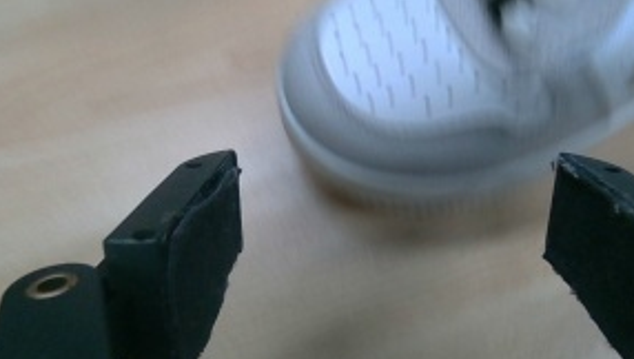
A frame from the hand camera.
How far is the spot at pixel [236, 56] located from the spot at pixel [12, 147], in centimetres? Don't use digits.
eight centimetres
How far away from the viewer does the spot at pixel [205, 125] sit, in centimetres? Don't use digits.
seventeen centimetres
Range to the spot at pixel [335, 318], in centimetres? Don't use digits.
fifteen centimetres
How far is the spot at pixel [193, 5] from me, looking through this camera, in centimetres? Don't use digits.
eighteen centimetres
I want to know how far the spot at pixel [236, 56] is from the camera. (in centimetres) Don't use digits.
seventeen centimetres
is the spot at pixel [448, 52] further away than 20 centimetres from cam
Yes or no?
no
